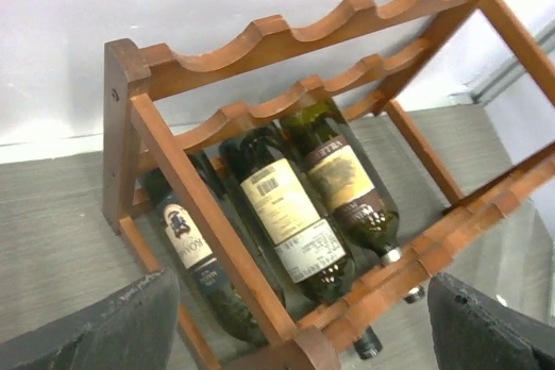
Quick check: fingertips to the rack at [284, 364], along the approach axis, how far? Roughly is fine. It's 0.03 m.
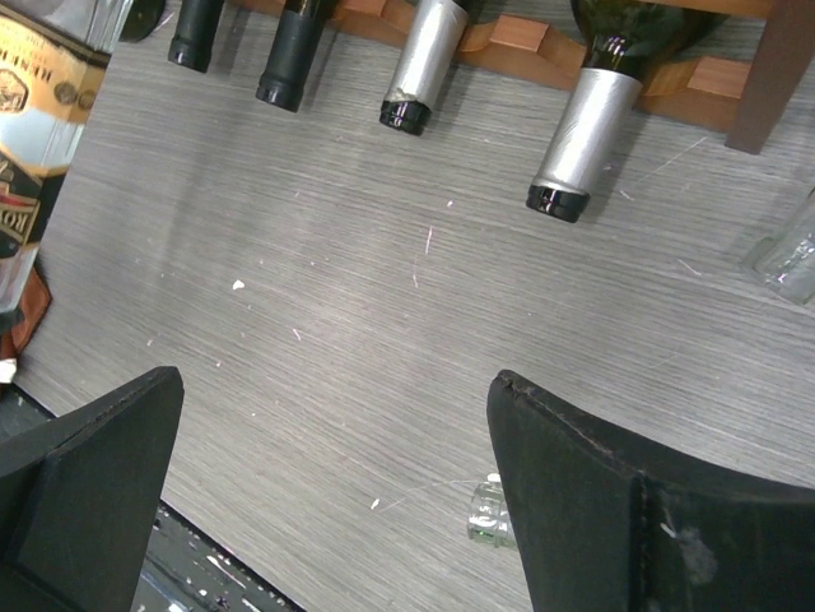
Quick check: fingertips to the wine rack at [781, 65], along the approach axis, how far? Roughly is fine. It's 0.09 m.
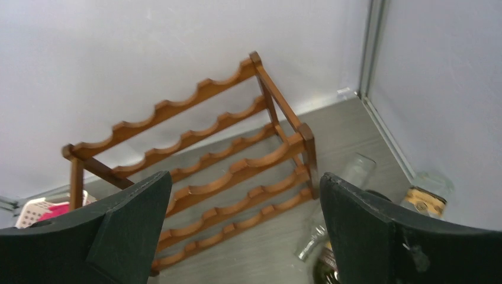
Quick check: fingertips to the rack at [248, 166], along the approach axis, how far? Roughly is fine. It's 0.14 m.
